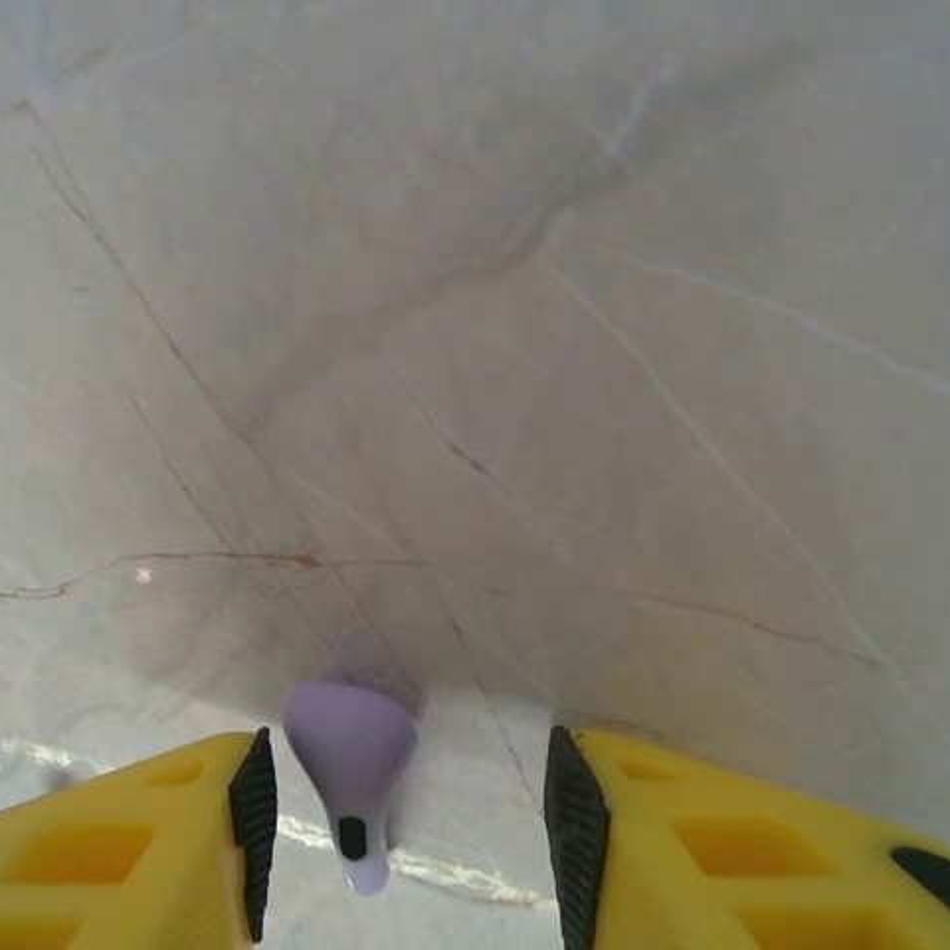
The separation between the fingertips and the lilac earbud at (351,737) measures 0.3 inches.
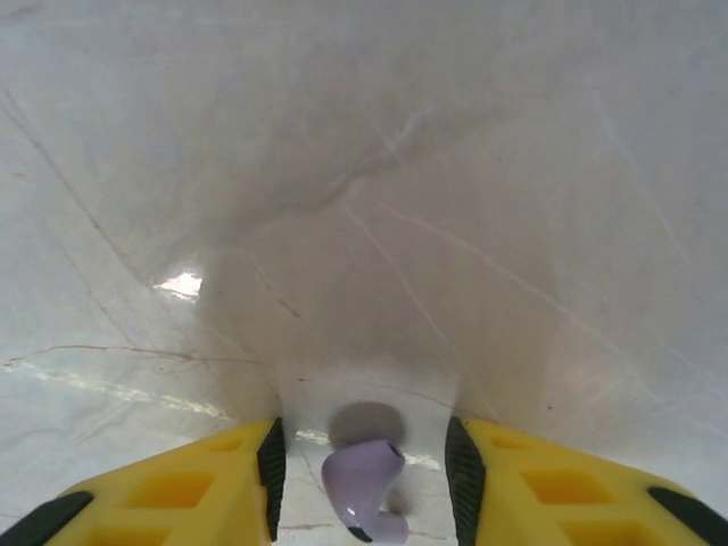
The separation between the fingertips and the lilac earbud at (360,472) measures 0.3 inches.
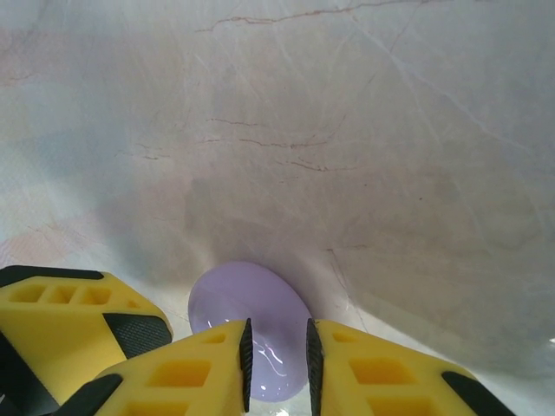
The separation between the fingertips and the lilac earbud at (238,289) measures 1.0 inches.
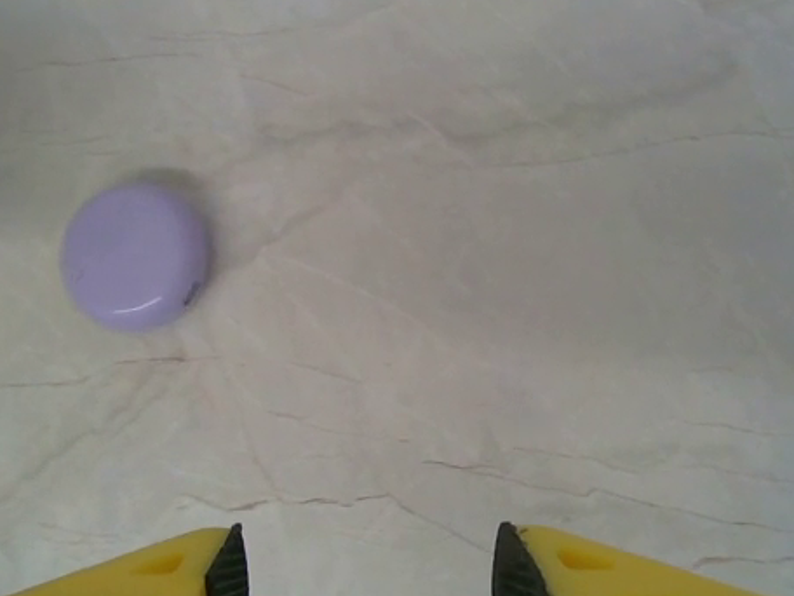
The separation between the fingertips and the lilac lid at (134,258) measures 6.2 inches.
